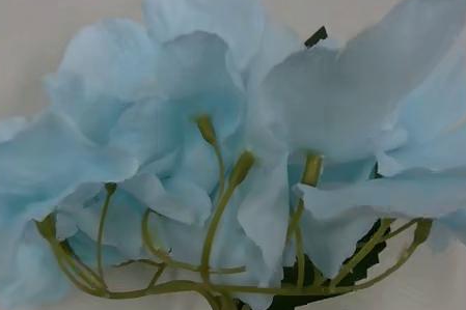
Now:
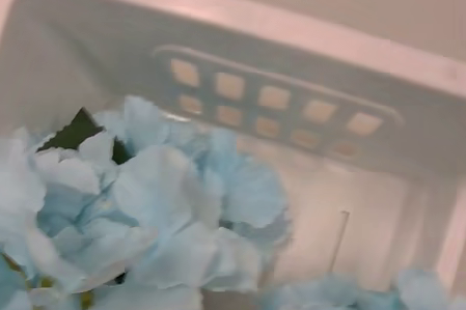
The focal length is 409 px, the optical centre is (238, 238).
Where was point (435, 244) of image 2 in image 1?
out of view
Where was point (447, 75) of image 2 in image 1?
out of view
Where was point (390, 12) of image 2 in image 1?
out of view
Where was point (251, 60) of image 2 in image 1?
out of view
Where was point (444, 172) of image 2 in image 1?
out of view
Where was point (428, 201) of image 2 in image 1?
out of view
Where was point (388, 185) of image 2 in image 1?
out of view
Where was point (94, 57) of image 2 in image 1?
out of view
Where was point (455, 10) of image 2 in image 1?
out of view
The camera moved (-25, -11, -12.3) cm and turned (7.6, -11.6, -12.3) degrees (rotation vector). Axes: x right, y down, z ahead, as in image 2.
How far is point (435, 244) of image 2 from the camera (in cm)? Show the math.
Same point in image 1: out of view, so can't triangulate
Depth by eye: about 25.8 cm
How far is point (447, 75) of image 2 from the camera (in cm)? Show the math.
Same point in image 1: out of view, so can't triangulate
Depth by eye: about 17.1 cm
